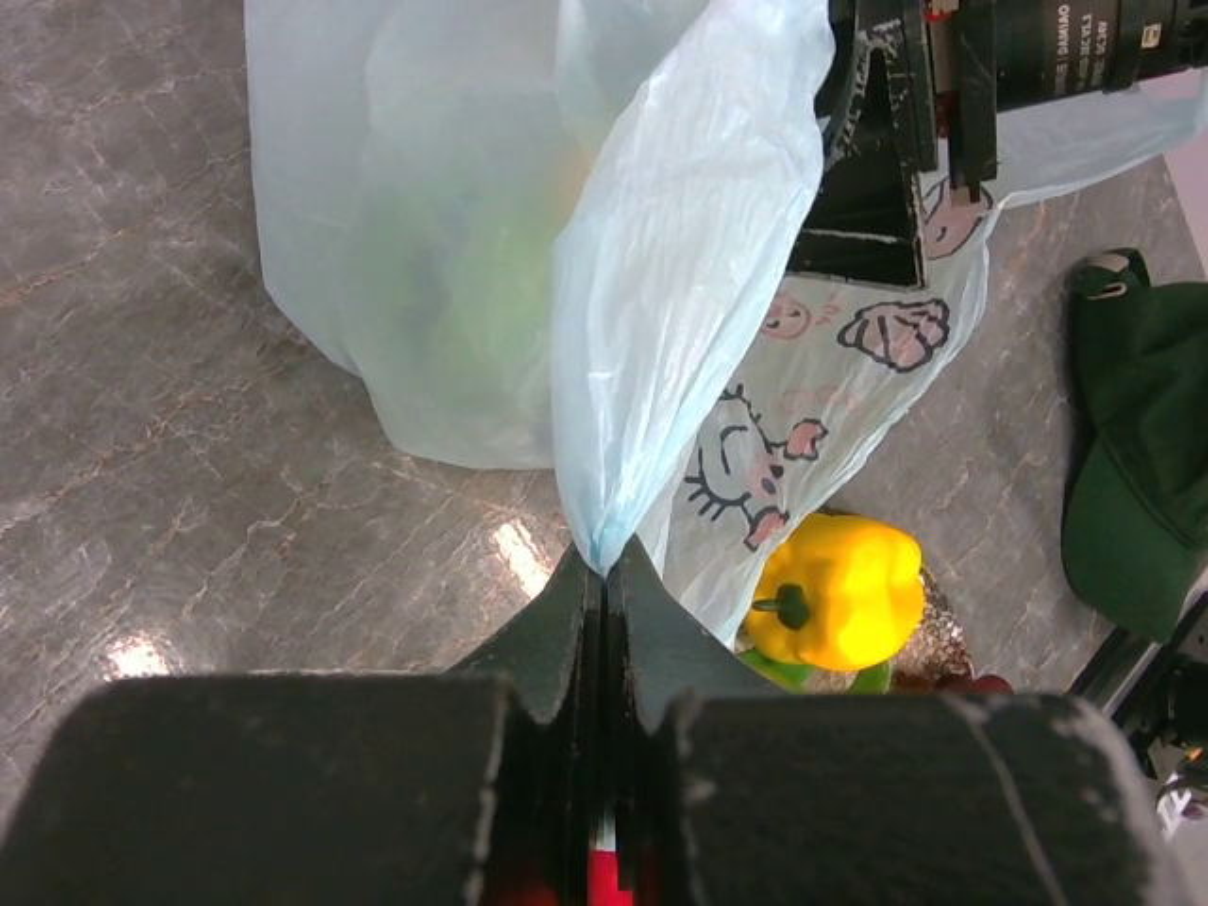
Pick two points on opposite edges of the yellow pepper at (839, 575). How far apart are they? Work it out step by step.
Real size ≈ 7.0 cm
Edges: (827, 669), (848, 515)
Size in pixels = √((848 - 827)² + (669 - 515)²) = 155 px
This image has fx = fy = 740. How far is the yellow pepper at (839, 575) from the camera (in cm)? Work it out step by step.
Distance from the camera = focal length × real size / size in pixels = 740 × 7.0 / 155 = 33.4 cm
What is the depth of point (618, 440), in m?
0.120
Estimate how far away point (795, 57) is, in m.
0.163
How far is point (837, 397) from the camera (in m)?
0.287
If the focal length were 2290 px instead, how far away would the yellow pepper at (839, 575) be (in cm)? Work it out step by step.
Distance from the camera = focal length × real size / size in pixels = 2290 × 7.0 / 155 = 103.4 cm
